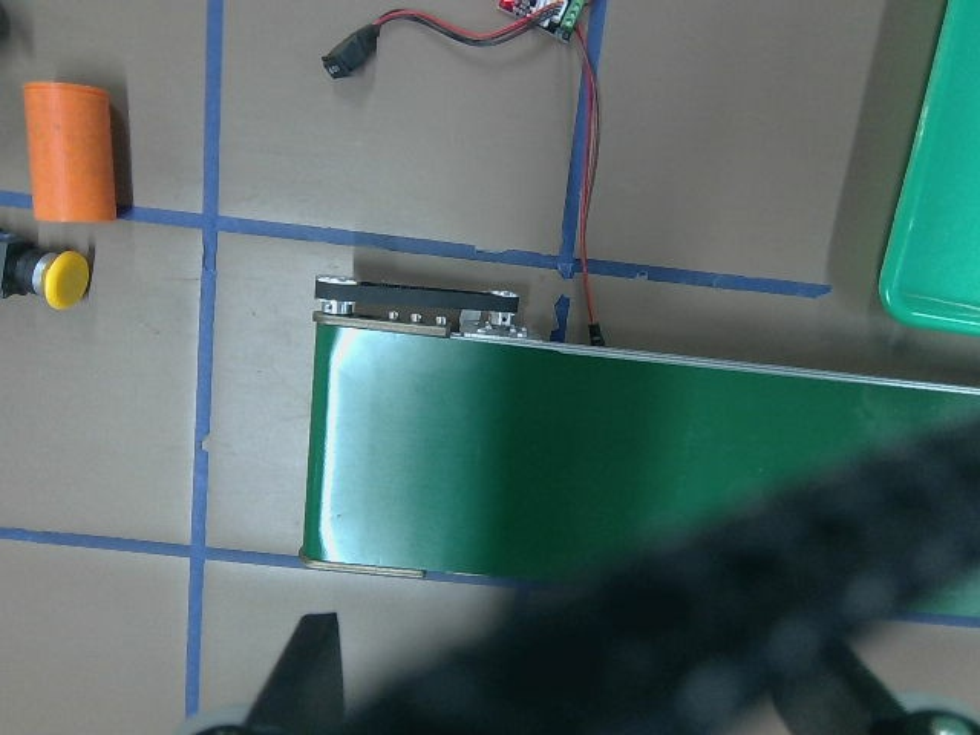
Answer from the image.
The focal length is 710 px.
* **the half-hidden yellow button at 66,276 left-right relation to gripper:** Left.
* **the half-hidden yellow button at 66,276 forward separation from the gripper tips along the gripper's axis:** 30.7 centimeters.
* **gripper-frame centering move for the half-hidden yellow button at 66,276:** 29.1 centimeters to the left, 8.4 centimeters up.
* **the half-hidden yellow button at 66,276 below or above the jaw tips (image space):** Above.
